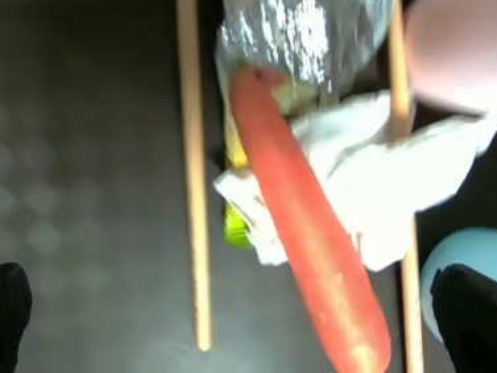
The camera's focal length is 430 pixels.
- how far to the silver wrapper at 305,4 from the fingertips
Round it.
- 12 centimeters
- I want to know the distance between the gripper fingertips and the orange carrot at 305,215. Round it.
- 8 centimeters
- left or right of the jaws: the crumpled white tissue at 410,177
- right
